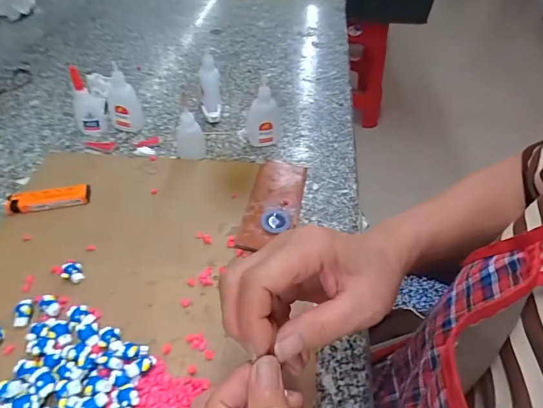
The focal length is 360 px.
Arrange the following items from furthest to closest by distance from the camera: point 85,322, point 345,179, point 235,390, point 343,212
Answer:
point 345,179 > point 343,212 > point 85,322 > point 235,390

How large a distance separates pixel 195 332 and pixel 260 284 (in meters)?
0.141

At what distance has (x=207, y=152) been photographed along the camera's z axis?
48.0 centimetres

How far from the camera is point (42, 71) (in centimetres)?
61.0

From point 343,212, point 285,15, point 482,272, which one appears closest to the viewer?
point 482,272

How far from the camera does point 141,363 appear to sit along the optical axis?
0.276 metres

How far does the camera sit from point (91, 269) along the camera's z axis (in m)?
0.344

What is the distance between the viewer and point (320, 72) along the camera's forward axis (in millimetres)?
648

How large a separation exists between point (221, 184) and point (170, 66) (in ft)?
1.055

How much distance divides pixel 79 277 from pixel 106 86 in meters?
0.314

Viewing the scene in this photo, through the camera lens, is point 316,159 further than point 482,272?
Yes

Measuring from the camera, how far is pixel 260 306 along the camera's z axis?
0.198 m

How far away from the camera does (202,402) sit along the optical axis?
210 mm

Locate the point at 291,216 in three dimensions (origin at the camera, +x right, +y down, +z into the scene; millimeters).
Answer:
(21, 14, 392)

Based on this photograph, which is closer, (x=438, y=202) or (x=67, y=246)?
(x=438, y=202)

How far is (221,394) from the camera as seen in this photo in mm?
195

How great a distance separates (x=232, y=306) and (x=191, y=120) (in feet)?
0.939

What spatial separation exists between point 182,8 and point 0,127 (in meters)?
0.486

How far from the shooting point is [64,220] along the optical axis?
38.3cm

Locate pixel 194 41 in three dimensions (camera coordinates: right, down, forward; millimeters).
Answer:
(-155, -327, 730)

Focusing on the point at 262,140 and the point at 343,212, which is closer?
the point at 343,212

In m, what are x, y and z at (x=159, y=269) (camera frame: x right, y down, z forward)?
(-0.108, 0.063, 0.351)
